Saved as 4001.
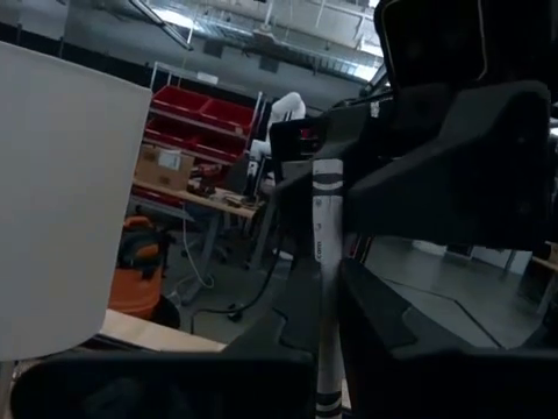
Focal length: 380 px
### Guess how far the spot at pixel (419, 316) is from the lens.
6.9 centimetres

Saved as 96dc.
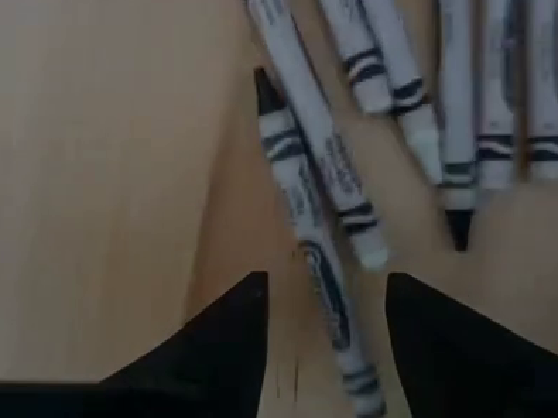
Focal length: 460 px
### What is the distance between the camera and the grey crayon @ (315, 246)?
11.2 centimetres

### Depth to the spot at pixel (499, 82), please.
11.0 centimetres

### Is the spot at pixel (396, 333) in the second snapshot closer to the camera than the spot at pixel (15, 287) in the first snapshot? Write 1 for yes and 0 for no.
1

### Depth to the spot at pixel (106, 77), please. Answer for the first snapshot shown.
29.8 centimetres

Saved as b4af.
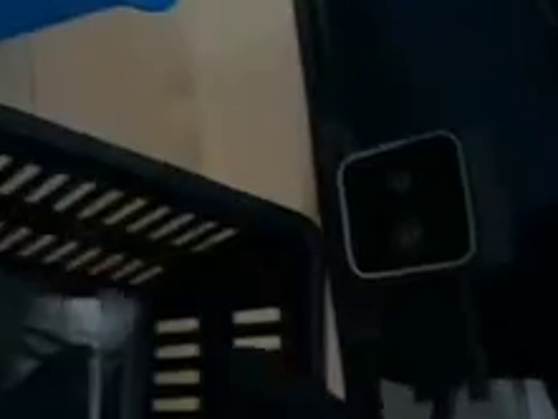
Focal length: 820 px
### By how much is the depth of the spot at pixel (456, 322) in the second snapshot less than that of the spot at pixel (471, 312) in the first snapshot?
369.4 centimetres

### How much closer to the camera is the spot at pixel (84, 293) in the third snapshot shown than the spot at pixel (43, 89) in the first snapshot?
7.4 centimetres

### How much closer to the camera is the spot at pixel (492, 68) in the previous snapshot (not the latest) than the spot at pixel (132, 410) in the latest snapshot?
10.1 centimetres

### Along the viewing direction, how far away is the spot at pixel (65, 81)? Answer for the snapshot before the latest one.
11.1 centimetres

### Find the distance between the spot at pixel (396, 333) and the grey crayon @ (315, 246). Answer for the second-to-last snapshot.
2.8 centimetres

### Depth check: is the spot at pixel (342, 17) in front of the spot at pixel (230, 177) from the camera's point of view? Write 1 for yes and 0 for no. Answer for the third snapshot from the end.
0

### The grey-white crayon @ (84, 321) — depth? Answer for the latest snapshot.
20.7 centimetres

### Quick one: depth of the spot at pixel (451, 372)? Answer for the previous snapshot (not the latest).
7.3 centimetres

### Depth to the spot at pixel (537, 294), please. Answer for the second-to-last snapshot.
11.9 centimetres

